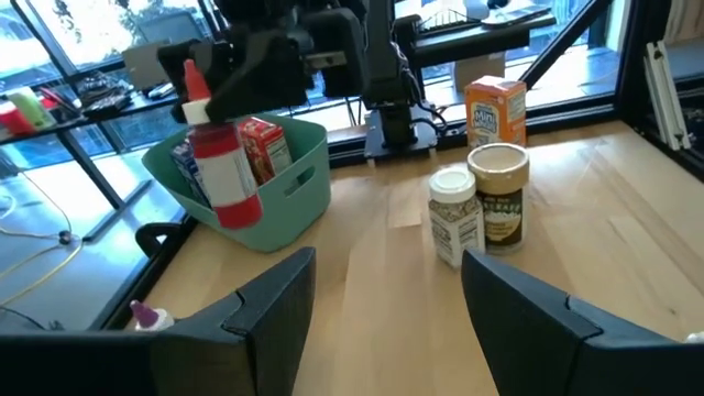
(1) Give the vector from the gripper fingertips to the small bottle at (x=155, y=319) in cm, in the camera frame with x right, y down, z forward.
Solution: (-18.1, 8.2, 19.3)
